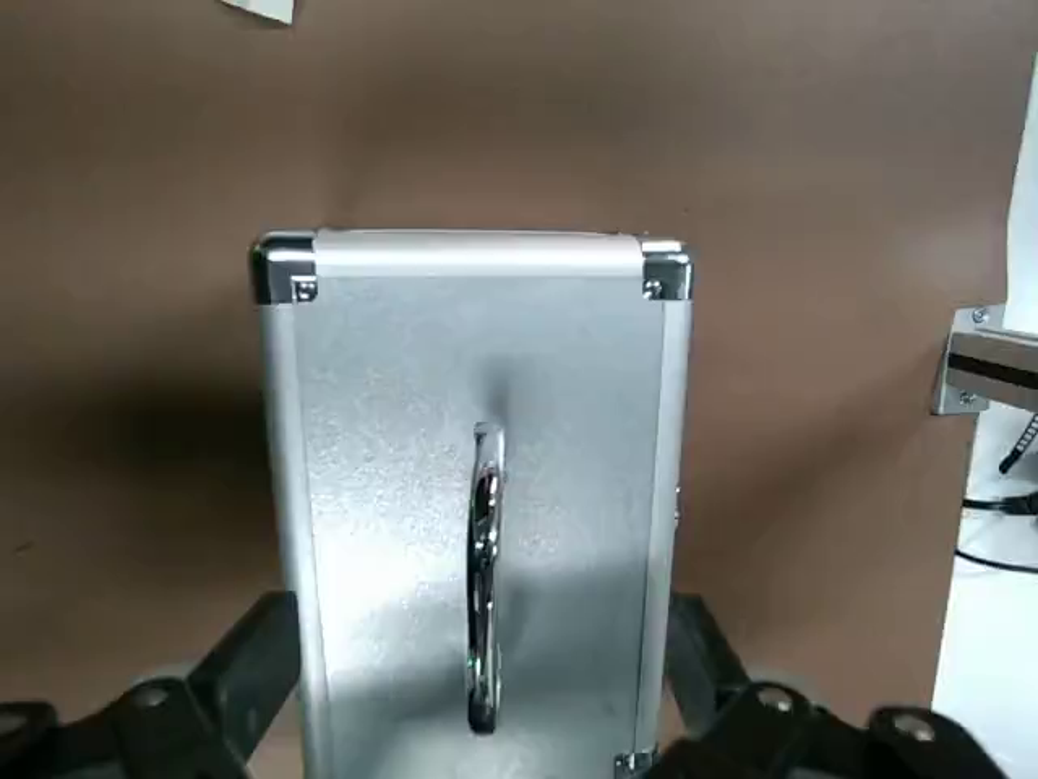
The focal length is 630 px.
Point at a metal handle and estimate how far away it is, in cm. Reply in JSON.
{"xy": [488, 471], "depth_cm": 22.3}
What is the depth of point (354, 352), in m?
0.22
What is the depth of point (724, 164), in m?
0.38
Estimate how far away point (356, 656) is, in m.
0.25
